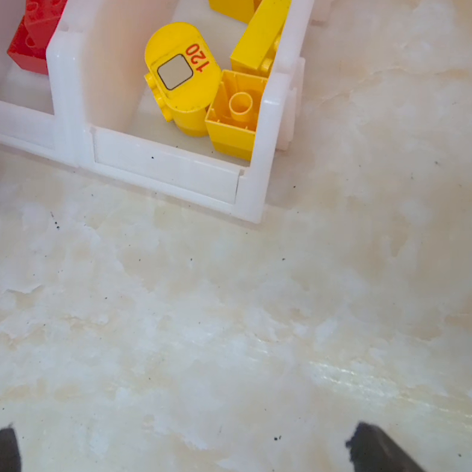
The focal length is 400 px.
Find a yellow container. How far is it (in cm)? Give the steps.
Position in the image: (182, 76)
Opposite edges: (154, 96), (217, 64)
Span in pixels = √((217 - 154)² + (96 - 64)²) = 71 px
Physical span ≈ 4.2 cm
Distance from the camera = focal length × physical span / span in pixels = 400 × 4.2 / 71 = 23.7 cm
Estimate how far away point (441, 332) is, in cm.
21.3
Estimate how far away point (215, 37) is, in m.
0.287
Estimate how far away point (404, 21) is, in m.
0.261
